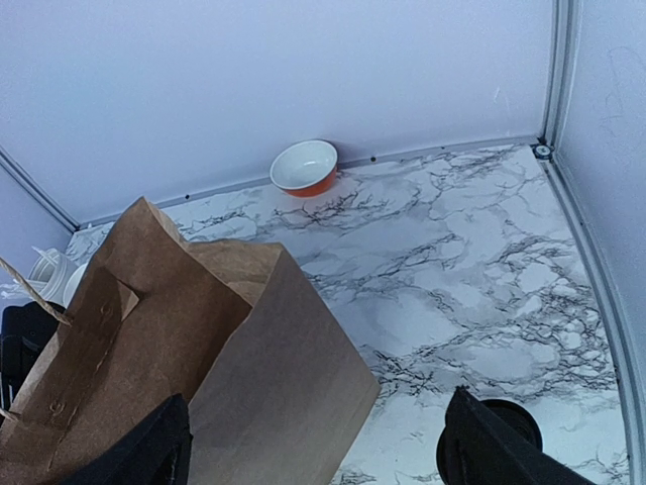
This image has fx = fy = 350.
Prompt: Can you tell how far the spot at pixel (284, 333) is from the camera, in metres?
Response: About 0.156 m

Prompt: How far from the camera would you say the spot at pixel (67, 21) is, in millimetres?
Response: About 407 mm

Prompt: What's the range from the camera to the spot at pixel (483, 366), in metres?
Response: About 0.356 m

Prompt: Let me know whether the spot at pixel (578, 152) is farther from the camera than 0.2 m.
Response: Yes

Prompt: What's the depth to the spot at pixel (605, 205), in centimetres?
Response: About 39.3 cm

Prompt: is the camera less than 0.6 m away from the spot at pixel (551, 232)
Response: Yes

